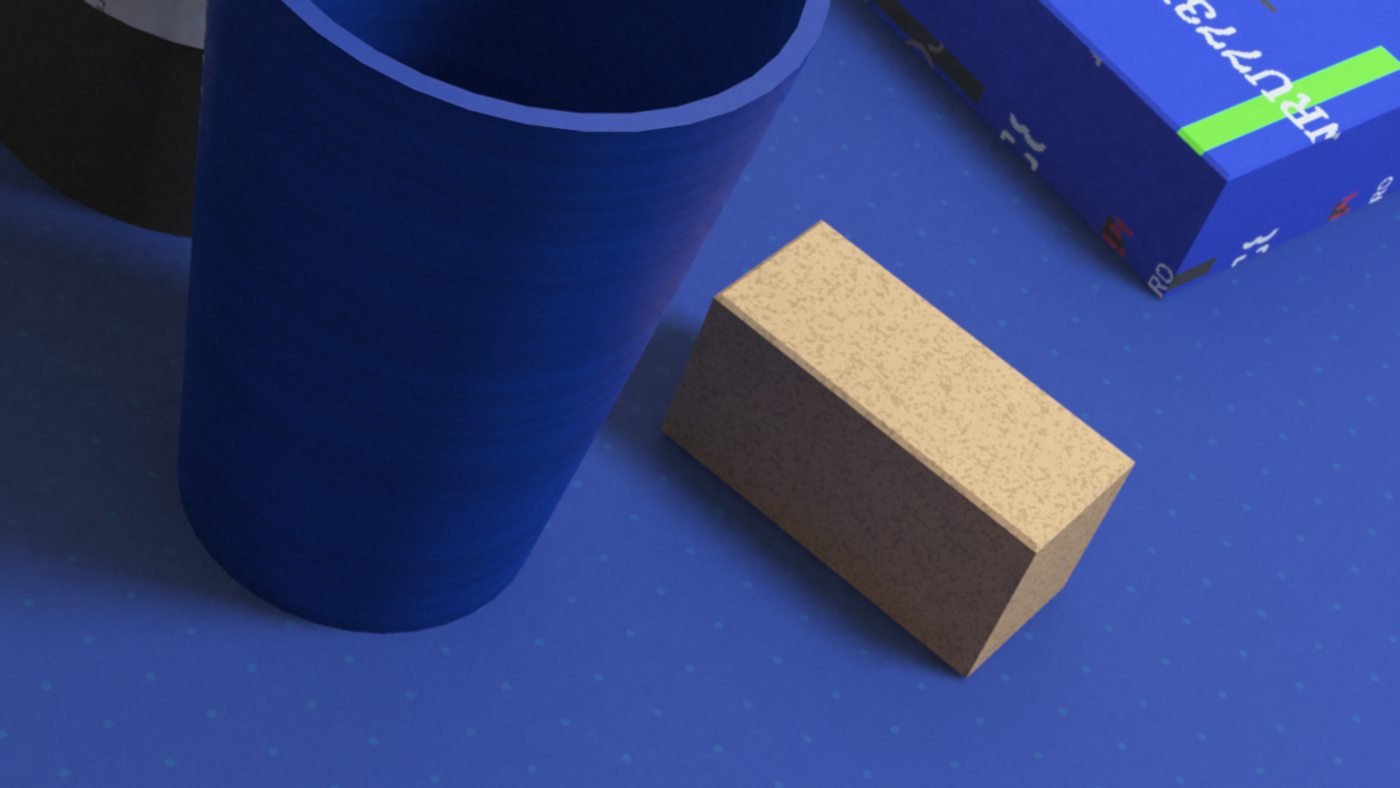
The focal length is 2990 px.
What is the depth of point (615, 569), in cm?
45.6
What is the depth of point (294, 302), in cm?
38.3
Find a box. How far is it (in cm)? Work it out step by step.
Location: (893, 445)
Edges: (712, 300), (1065, 582)
Size in the image = √((1065 − 712)² + (582 − 300)²) = 452 px
Physical size ≈ 7.1 cm
Depth = focal length × physical size / size in the image = 2990 × 7.1 / 452 = 47.0 cm
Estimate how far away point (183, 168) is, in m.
0.467
